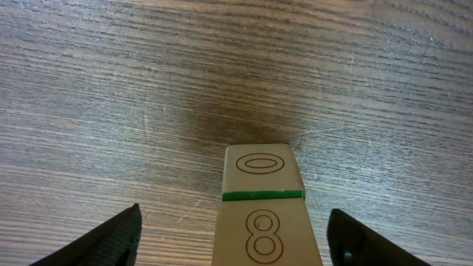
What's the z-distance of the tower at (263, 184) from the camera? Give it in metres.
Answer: 0.087 meters
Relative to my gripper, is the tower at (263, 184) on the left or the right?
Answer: Right
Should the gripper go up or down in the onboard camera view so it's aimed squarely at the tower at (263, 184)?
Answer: Up
